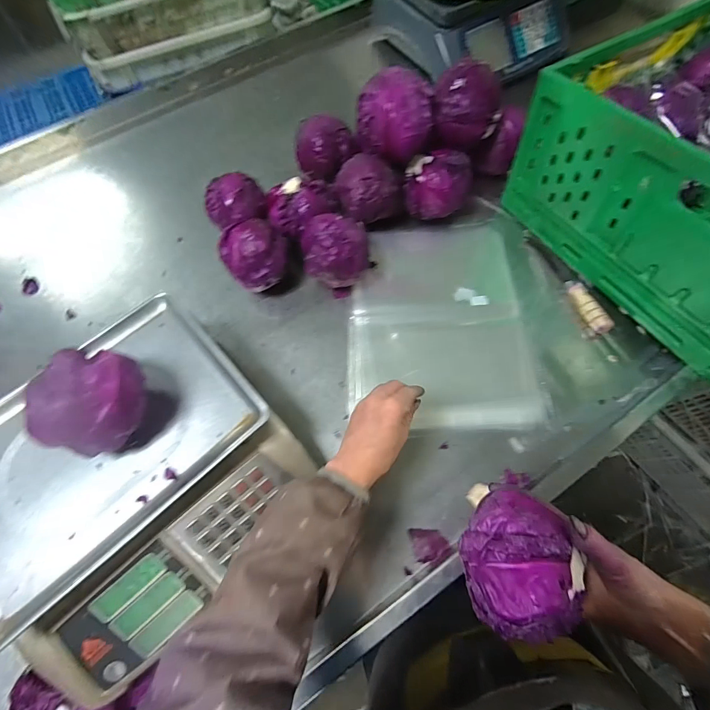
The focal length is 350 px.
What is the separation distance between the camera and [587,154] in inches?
18.65

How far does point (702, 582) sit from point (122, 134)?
76.80 inches

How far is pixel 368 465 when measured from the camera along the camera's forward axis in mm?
344

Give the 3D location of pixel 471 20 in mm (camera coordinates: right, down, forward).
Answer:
(229, -657, 696)

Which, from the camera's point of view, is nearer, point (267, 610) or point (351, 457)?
point (267, 610)

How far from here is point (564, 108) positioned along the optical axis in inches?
18.54

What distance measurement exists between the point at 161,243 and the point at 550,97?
0.66 m

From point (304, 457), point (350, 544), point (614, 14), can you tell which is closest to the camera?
point (350, 544)

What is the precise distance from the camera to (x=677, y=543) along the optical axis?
1093 mm

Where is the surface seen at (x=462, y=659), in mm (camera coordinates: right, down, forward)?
(108, 306, 356)

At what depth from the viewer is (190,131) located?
2.548ft

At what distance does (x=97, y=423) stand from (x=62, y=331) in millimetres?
364

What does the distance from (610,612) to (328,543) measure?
237 millimetres

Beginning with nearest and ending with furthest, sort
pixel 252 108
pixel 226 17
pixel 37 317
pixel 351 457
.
1. pixel 351 457
2. pixel 37 317
3. pixel 252 108
4. pixel 226 17

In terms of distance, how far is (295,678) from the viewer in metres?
0.25

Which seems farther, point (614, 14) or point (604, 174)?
point (614, 14)

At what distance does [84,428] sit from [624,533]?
144.6 centimetres

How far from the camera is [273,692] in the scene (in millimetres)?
248

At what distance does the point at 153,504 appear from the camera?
37.1 cm

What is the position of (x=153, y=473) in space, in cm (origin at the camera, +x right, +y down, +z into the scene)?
(-22.3, 13.1, 39.2)

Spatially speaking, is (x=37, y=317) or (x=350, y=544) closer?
(x=350, y=544)

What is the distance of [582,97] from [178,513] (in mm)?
699

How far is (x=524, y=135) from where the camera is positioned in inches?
21.68
